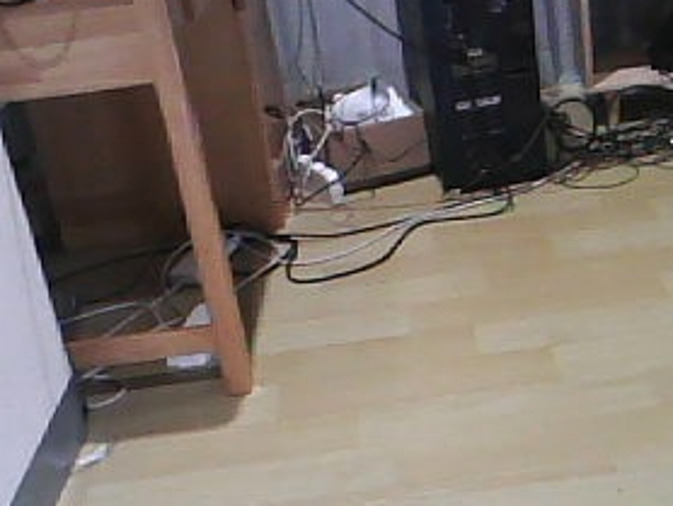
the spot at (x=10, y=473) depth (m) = 1.70
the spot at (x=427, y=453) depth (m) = 1.82
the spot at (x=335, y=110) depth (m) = 2.99
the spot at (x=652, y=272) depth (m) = 2.27
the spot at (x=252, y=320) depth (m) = 2.35
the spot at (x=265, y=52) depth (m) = 2.86
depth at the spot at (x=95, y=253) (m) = 2.79
